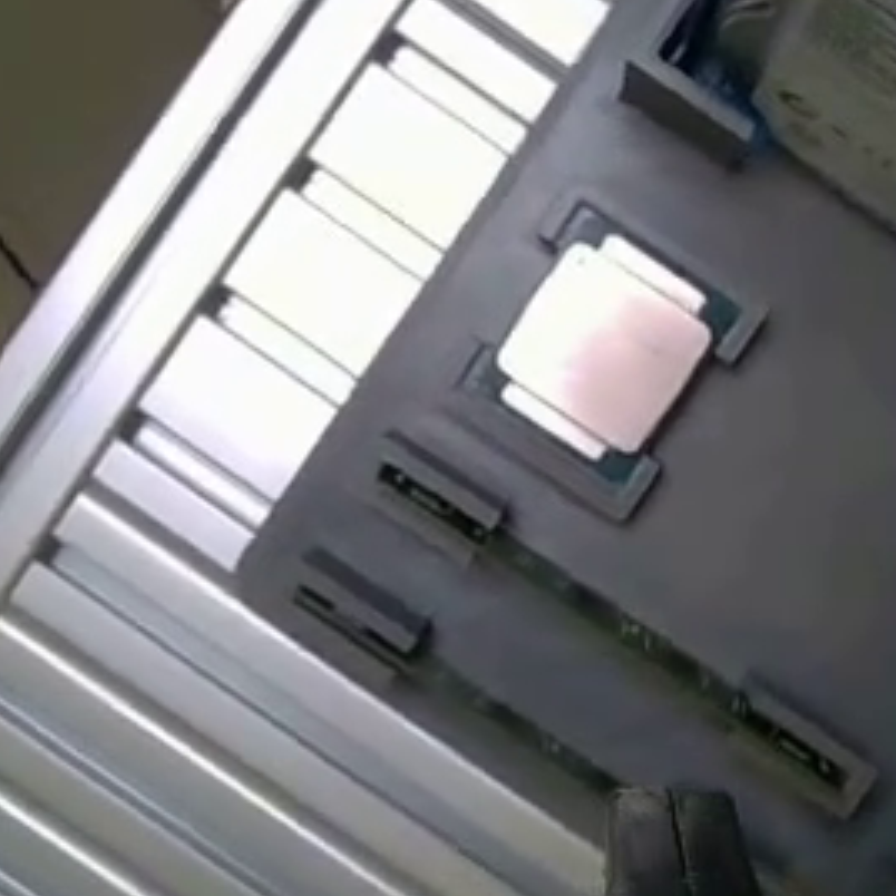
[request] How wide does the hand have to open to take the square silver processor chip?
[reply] Around 4.2cm
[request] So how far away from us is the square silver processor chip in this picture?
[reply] Around 31.9cm
